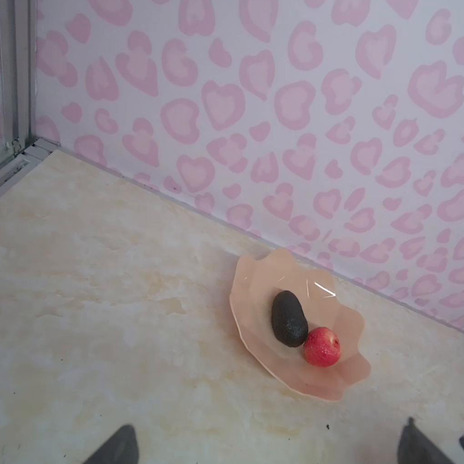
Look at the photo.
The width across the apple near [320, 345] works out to 5.5 cm.
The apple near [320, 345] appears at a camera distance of 45.9 cm.
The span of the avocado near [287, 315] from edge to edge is 5.3 cm.
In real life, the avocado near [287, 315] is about 8.5 cm long.
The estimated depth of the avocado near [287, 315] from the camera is 48.0 cm.
